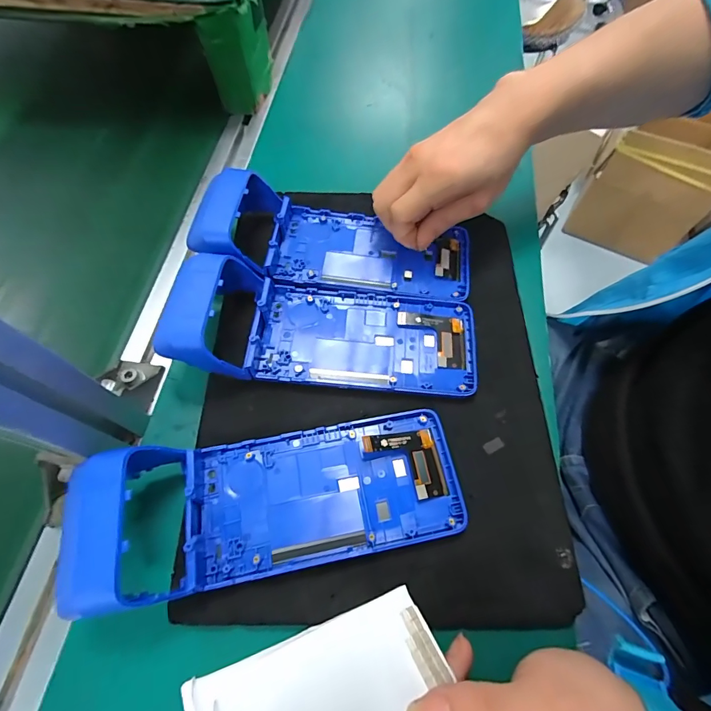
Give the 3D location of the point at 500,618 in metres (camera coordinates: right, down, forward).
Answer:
(0.086, 0.156, 0.240)

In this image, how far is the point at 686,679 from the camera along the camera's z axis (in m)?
0.326

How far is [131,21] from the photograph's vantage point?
14.51 inches

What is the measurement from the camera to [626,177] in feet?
3.753

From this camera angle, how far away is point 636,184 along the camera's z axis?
1142mm

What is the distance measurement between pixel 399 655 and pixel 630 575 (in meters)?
0.259

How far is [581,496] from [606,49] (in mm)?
379

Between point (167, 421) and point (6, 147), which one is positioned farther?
point (6, 147)

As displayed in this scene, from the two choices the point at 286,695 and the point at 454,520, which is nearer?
the point at 286,695

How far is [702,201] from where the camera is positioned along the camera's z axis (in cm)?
108.3

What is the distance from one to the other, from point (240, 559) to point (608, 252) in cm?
141.5

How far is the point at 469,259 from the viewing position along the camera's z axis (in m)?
0.344

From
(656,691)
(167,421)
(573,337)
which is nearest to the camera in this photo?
(656,691)

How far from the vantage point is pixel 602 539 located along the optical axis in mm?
365

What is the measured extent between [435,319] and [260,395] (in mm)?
147

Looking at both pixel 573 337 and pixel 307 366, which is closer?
pixel 307 366

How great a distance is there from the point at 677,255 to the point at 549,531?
24.6 centimetres

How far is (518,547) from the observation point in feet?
0.823

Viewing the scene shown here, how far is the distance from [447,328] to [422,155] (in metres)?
0.131

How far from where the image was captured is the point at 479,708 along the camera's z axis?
17.2 centimetres

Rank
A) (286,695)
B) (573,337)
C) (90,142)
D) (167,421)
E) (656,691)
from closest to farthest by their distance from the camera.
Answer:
(286,695), (656,691), (167,421), (90,142), (573,337)

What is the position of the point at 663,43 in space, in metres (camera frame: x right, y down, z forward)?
(0.230, -0.232, 0.287)

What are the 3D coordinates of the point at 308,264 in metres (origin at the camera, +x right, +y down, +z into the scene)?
(-0.040, -0.078, 0.340)
